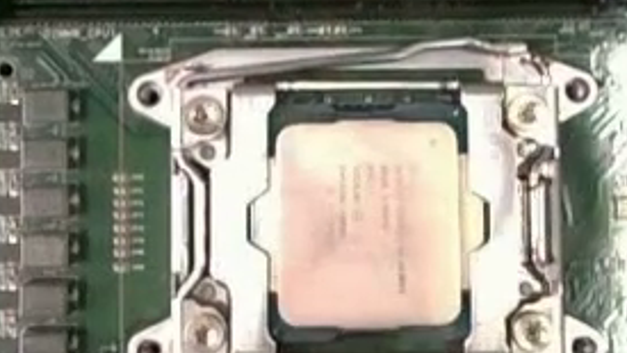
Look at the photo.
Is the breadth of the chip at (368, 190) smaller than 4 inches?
Yes.
